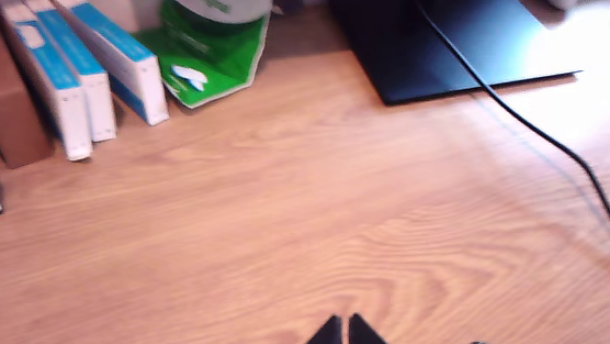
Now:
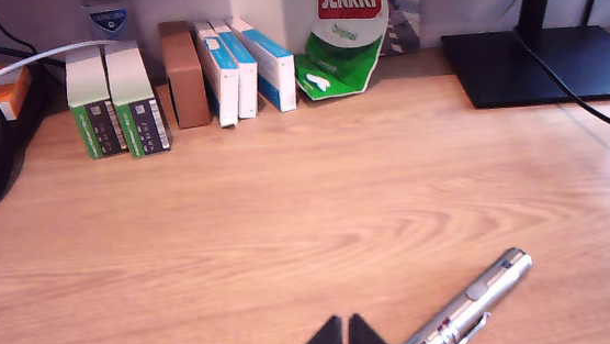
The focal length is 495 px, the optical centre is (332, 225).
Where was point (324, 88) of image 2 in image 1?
[200, 86]
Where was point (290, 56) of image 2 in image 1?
[151, 57]
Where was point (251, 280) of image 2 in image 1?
out of view
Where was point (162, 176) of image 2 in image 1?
[2, 263]
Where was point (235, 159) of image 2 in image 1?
[103, 220]
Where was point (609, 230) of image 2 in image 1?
[557, 280]
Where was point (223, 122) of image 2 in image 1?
[72, 154]
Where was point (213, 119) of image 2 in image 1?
[55, 147]
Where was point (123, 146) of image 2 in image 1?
out of view
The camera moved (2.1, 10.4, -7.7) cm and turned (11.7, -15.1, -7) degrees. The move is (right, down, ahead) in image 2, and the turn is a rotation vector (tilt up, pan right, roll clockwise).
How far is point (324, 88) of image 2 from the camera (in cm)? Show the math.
Same point in image 1: (200, 86)
Lens distortion: small
Corrected for the turn = (200, 86) rotated by (-11.7, 15.1, 7) degrees = (346, 187)
Parallax in y = 187 − 88 = 99 px
Pixels from centre = 187 − 225 = -38 px
Depth = (focal length × move down − pixels from centre × move ahead) ÷ parallax = (495 × 10.4 − (-38) × (-7.7)) ÷ 99 = (5148 − 292.6) ÷ 99 = 4855.4 ÷ 99 = 49.0 cm
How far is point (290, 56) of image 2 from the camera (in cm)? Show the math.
Same point in image 1: (151, 57)
Lens distortion: small
Corrected for the turn = (151, 57) rotated by (-11.7, 15.1, 7) degrees = (307, 159)
Parallax in y = 159 − 56 = 103 px
Pixels from centre = 159 − 225 = -66 px
Depth = (focal length × move down − pixels from centre × move ahead) ÷ parallax = (495 × 10.4 − (-66) × (-7.7)) ÷ 103 = (5148 − 508.2) ÷ 103 = 4639.8 ÷ 103 = 45.0 cm
